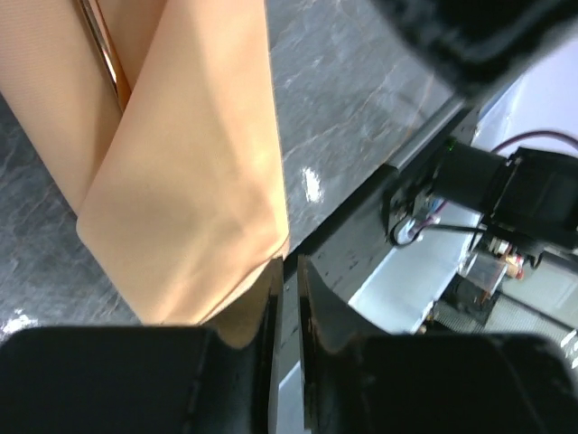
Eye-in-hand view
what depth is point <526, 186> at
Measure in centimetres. 31
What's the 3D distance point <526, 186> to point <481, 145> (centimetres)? 24
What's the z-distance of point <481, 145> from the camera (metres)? 0.52
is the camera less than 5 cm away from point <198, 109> no
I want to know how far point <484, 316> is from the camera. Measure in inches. 150
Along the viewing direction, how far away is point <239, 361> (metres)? 0.05
